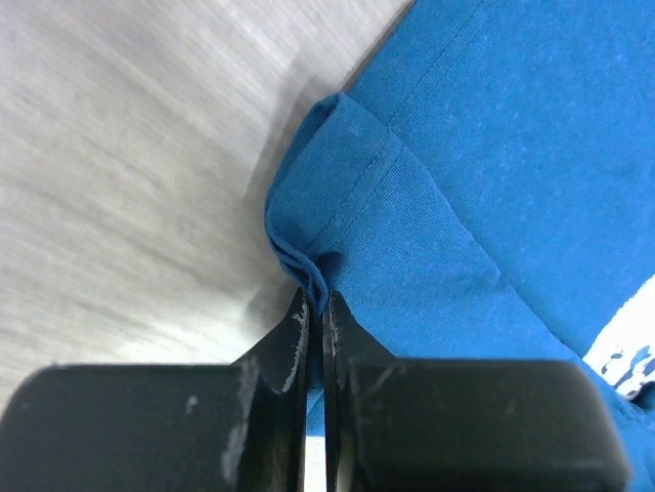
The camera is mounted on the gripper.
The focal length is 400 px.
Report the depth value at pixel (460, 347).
8.1 in
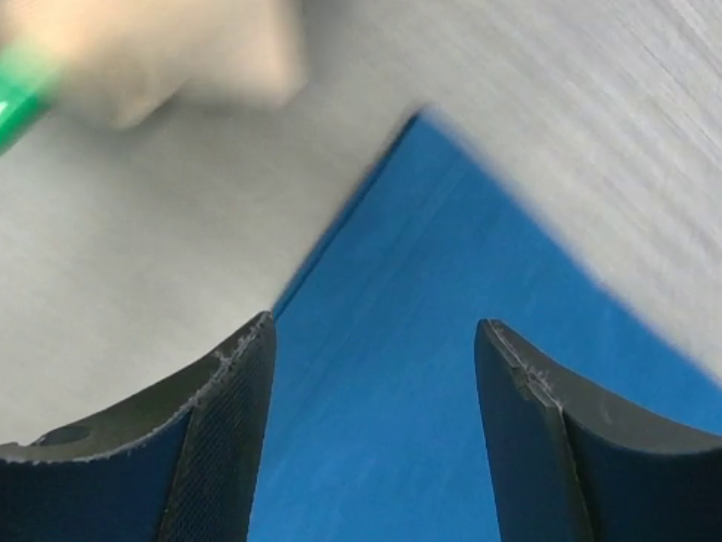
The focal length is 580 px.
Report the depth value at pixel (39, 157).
7.1 in
